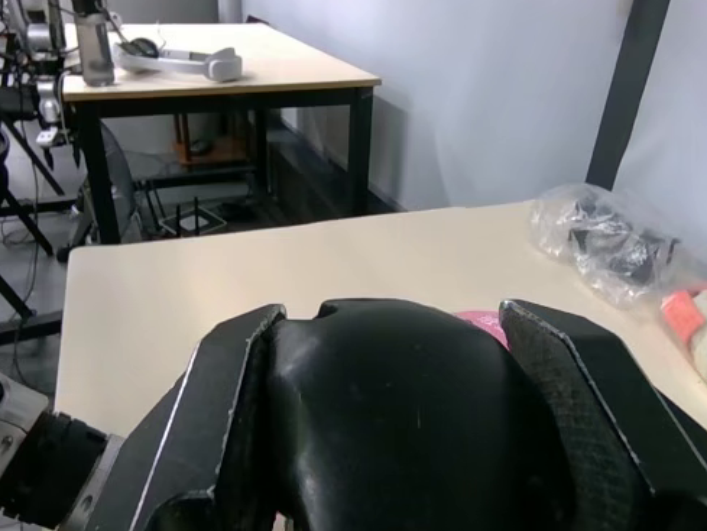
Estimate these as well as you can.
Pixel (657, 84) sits 92 centimetres from the camera.
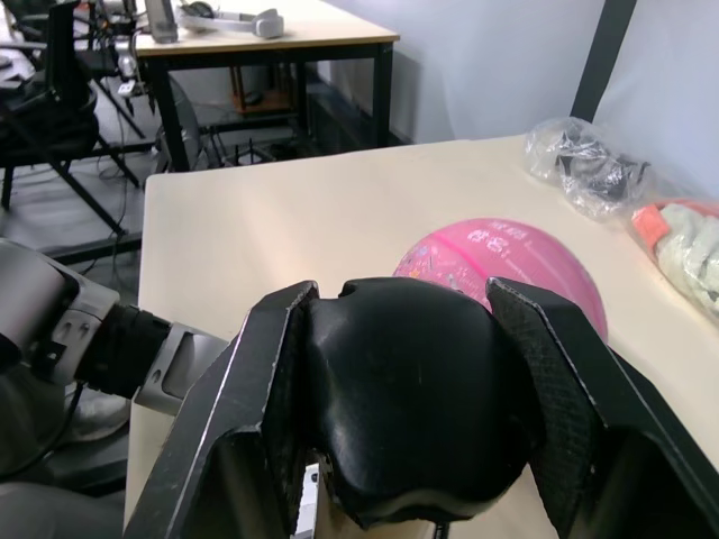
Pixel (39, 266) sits 28 centimetres from the camera.
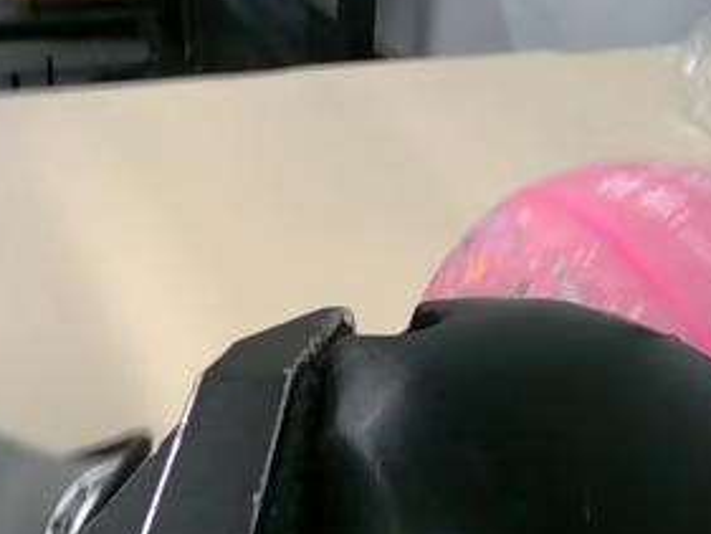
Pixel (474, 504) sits 7 centimetres from the camera.
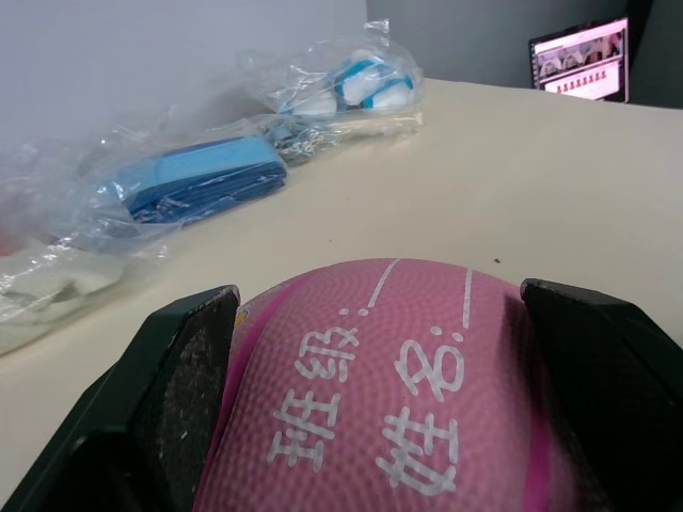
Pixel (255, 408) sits 8 centimetres from the camera.
